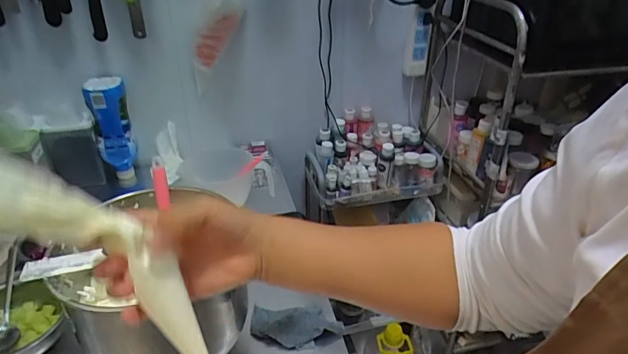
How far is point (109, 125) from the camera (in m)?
1.022
